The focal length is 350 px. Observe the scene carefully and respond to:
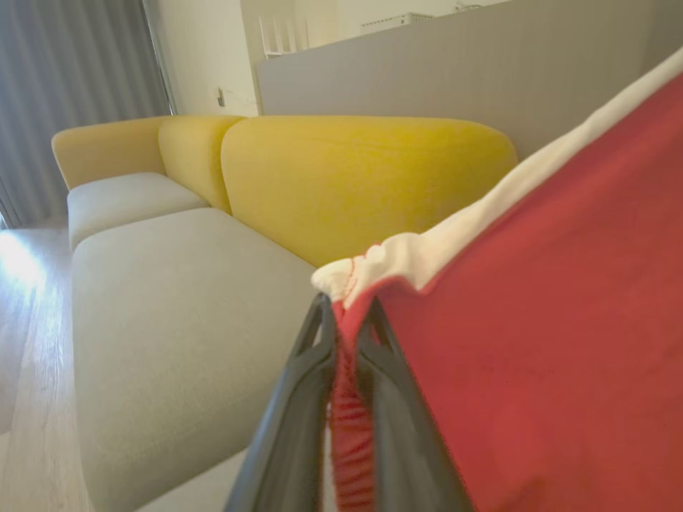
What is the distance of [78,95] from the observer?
108.74 inches

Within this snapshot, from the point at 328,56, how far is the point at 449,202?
2.757ft

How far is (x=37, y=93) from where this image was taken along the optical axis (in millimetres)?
2609

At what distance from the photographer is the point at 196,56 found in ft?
7.13

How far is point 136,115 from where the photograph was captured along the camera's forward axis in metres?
3.02

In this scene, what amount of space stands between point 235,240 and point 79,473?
70.6 cm

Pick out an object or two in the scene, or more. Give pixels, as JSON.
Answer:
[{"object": "garment", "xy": [599, 319]}]

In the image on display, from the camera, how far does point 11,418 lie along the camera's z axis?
94.3 centimetres

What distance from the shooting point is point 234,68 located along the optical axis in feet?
5.82

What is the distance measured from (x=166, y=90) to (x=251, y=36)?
1920 mm

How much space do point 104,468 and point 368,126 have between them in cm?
77.4

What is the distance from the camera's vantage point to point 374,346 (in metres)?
0.08

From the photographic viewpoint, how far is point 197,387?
0.54 metres

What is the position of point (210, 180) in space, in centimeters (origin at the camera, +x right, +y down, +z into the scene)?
(-58.7, -34.0, 157.8)

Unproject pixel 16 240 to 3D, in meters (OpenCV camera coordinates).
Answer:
(-2.344, -0.118, 2.435)

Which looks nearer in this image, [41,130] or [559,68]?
[559,68]

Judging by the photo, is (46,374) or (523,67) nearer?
(523,67)

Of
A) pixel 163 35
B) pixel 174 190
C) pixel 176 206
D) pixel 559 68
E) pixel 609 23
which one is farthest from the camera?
pixel 163 35
